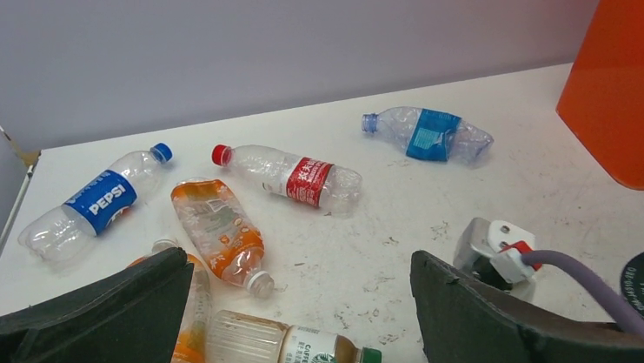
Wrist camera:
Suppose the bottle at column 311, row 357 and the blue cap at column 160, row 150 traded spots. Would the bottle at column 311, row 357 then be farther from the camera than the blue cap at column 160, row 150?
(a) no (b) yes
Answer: b
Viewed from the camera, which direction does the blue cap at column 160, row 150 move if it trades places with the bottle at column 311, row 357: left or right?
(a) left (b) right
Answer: b
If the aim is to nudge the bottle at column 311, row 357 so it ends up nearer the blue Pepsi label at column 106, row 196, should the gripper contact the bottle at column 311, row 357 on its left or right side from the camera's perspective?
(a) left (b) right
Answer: b
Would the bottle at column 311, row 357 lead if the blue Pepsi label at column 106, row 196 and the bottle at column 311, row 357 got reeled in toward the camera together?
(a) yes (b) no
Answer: a
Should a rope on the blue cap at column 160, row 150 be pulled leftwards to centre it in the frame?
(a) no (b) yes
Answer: a
